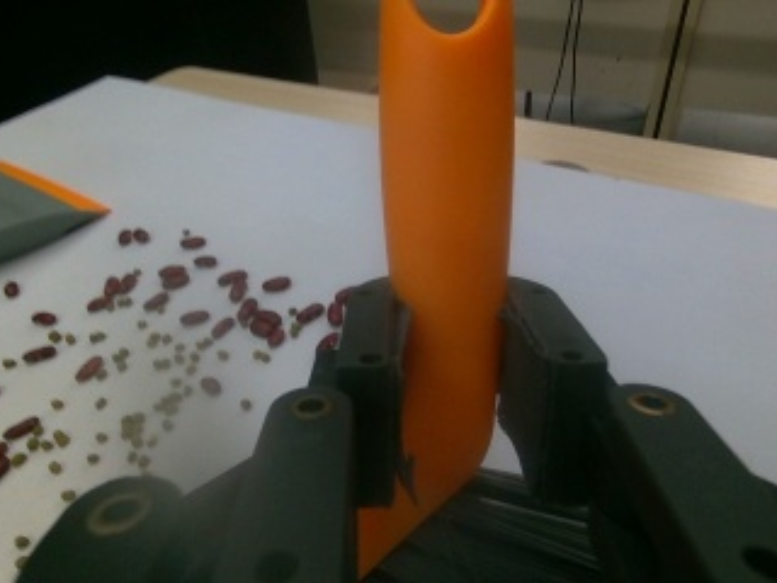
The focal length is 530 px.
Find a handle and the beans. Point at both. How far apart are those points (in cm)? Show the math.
Handle: at (445, 219), depth: about 8.2 cm
Beans: at (91, 370), depth: about 26.5 cm
Difference across the image: about 17.1 cm
Depth difference = 26.5 - 8.2 = 18.3 cm
Distance = sqrt(difference across the image^2 + depth difference^2) = sqrt(17.1^2 + 18.3^2) = 25.0 cm
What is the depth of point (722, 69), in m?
1.220
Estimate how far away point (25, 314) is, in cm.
30.9
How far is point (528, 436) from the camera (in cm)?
8.1
